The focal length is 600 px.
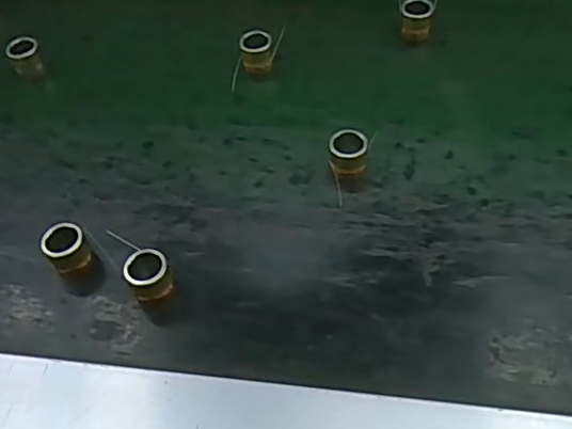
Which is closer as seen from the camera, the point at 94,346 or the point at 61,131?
the point at 94,346

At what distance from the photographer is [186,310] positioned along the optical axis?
284mm

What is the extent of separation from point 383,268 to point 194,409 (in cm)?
11.0

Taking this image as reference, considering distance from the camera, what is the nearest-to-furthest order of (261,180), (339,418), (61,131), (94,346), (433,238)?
(339,418)
(94,346)
(433,238)
(261,180)
(61,131)

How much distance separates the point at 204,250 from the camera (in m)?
0.30

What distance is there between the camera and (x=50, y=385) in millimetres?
254

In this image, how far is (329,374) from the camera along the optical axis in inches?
10.09

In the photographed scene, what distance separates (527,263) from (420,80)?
135mm

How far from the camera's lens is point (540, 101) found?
1.131 ft

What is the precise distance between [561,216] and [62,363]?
0.809 ft

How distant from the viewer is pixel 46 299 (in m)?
0.29

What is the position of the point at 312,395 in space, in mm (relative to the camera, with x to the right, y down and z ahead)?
(11, 75, 250)

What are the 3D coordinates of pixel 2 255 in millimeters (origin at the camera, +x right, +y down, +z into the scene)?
(-143, 21, 302)

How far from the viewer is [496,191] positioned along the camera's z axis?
1.021ft

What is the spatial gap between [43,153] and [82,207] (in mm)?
53

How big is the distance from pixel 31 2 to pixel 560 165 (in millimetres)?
364

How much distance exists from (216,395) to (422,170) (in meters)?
0.16

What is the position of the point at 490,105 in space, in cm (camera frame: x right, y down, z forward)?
(11.8, -6.3, 34.7)

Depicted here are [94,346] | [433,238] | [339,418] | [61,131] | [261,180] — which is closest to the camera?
[339,418]

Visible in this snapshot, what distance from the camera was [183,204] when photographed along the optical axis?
322mm

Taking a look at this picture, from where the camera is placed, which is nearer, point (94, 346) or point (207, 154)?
point (94, 346)

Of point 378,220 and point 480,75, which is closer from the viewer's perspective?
point 378,220

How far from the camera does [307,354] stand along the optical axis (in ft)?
0.87
